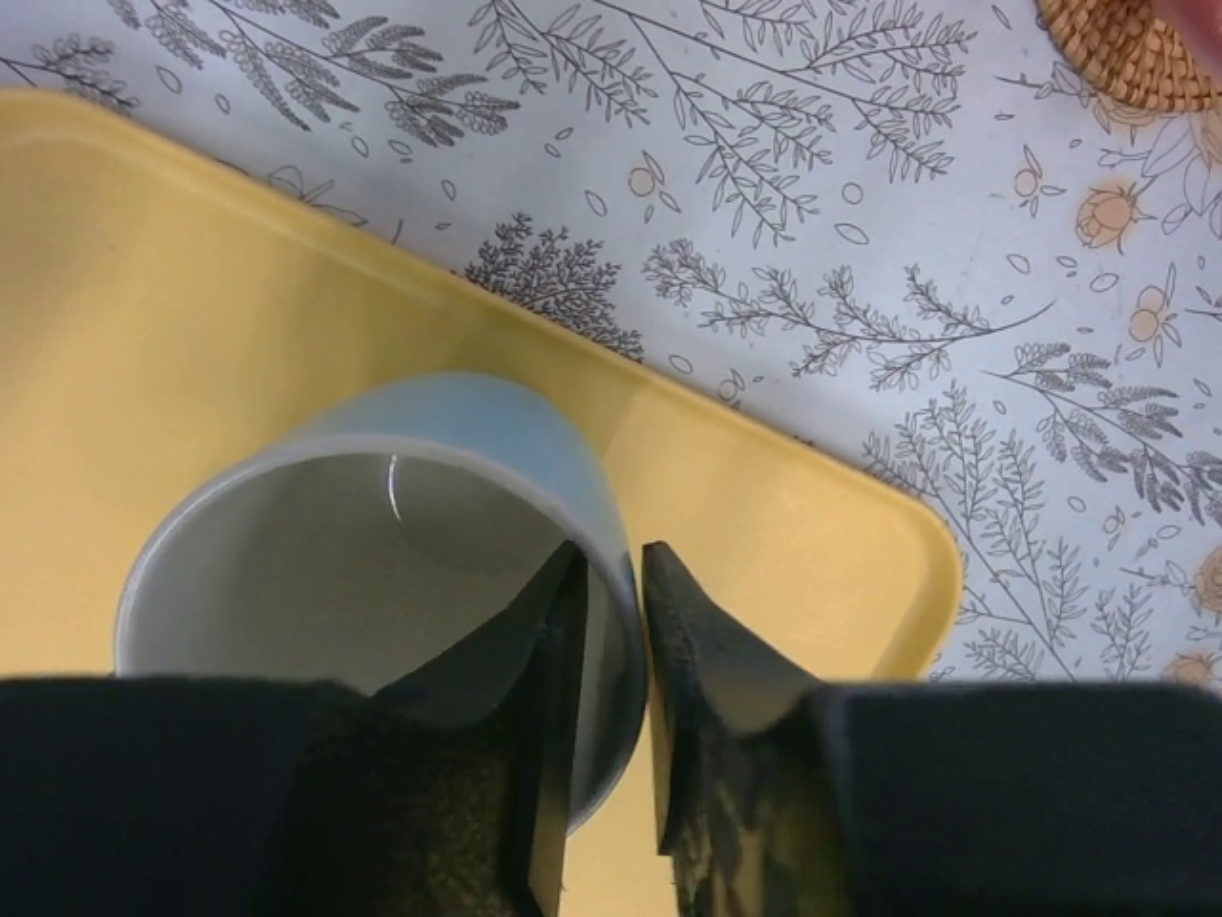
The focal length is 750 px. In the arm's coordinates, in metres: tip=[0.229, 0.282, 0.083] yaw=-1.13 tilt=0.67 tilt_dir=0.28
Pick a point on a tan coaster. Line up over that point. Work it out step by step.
Tan coaster: pixel (1131, 56)
Where the gripper would land: (614, 560)
Offset right in the picture ≈ 0.158 m
Offset up in the picture ≈ 0.119 m
Picture right, in the arm's axes = (cos(yaw), sin(yaw)) = (cos(-1.13), sin(-1.13)) = (0.427, -0.904)
Picture up, in the arm's axes = (-sin(yaw), cos(yaw)) = (0.904, 0.427)
Move = offset right × picture right + offset up × picture up = 0.158 × (0.427, -0.904) + 0.119 × (0.904, 0.427) = (0.175, -0.092) m
New position = tip + move = (0.229, 0.282) + (0.175, -0.092) = (0.404, 0.190) m
Distance to move = √(0.175² + (-0.092)²) = 0.198 m
Lined up before moving (within 0.02 m)? 0.198 ≥ 0.02, so no
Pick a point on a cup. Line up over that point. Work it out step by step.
Cup: pixel (358, 545)
Where the gripper would land: (614, 560)
Offset right in the picture ≈ -0.061 m
Offset up in the picture ≈ -0.011 m
Picture right, in the arm's axes = (cos(yaw), sin(yaw)) = (cos(-1.13), sin(-1.13)) = (0.427, -0.904)
Picture up, in the arm's axes = (-sin(yaw), cos(yaw)) = (0.904, 0.427)
Move = offset right × picture right + offset up × picture up = -0.061 × (0.427, -0.904) + (-0.011) × (0.904, 0.427) = (-0.036, 0.050) m
New position = tip + move = (0.229, 0.282) + (-0.036, 0.050) = (0.193, 0.332) m
Distance to move = √((-0.036)² + 0.050²) = 0.062 m
Lined up before moving (within 0.02 m)? 0.062 ≥ 0.02, so no
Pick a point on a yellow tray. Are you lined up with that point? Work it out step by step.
Yellow tray: pixel (188, 310)
Where the gripper would land: (614, 560)
Offset right in the picture ≈ -0.104 m
Offset up in the picture ≈ 0.049 m
Picture right, in the arm's axes = (cos(yaw), sin(yaw)) = (cos(-1.13), sin(-1.13)) = (0.427, -0.904)
Picture up, in the arm's axes = (-sin(yaw), cos(yaw)) = (0.904, 0.427)
Move = offset right × picture right + offset up × picture up = -0.104 × (0.427, -0.904) + 0.049 × (0.904, 0.427) = (0.000, 0.115) m
New position = tip + move = (0.229, 0.282) + (0.000, 0.115) = (0.229, 0.397) m
Distance to move = √(0.000² + 0.115²) = 0.115 m
Lined up (within 0.02 m)? 0.115 ≥ 0.02, so no
